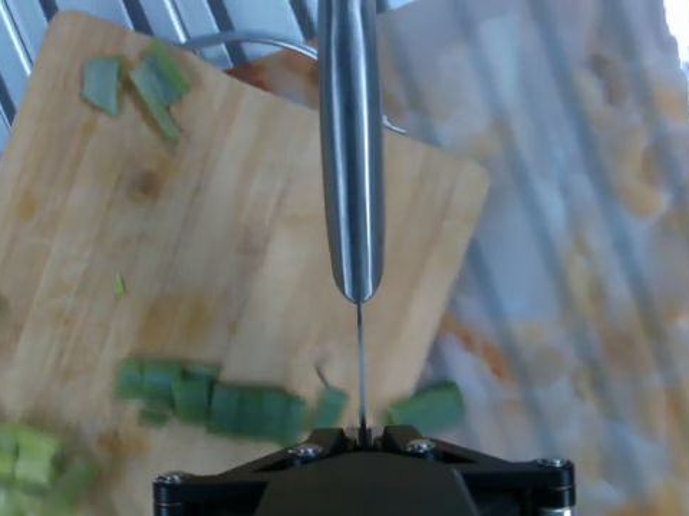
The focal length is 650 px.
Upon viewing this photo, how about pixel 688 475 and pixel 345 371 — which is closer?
pixel 345 371

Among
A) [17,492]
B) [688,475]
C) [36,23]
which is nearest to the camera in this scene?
[17,492]

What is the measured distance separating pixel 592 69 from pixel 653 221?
0.300 ft

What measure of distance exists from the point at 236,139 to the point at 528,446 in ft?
0.767

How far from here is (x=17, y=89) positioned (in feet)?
1.141

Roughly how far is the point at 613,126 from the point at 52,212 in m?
0.302

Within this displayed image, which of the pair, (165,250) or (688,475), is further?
(688,475)

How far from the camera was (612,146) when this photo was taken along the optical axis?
0.357 m

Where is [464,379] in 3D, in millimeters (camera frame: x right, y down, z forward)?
(68, 68, 362)

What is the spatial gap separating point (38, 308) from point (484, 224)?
24.0 centimetres

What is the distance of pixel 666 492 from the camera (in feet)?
1.213

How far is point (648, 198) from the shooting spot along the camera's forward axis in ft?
1.178

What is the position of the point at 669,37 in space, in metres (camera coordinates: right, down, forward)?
(0.180, -0.122, 0.355)

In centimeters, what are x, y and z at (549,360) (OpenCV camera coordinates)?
(11.6, 5.8, 36.3)

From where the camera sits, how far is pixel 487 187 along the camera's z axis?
1.119 feet

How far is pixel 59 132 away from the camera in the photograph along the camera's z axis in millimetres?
333

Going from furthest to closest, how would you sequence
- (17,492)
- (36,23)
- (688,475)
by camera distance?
(688,475), (36,23), (17,492)

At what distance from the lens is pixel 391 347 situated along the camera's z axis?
34.3 cm

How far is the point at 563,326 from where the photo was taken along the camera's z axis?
362mm

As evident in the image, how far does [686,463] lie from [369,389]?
7.63 inches

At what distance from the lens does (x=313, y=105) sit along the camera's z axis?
352 millimetres

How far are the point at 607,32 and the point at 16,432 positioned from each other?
0.376 metres
